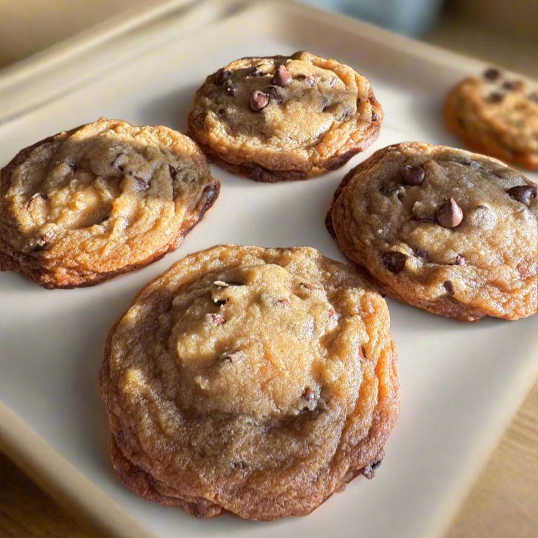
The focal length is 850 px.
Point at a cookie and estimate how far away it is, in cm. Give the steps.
Location: (249, 383)
Endpoints: (111, 427), (390, 337)
Span in the image = √((390 - 111)² + (427 - 337)²) = 293 px
Actual span ≈ 8.1 cm
Distance = focal length × actual span / span in the image = 850 × 8.1 / 293 = 23.5 cm
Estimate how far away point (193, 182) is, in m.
0.29
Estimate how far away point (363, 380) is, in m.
0.24
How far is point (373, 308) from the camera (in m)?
0.25
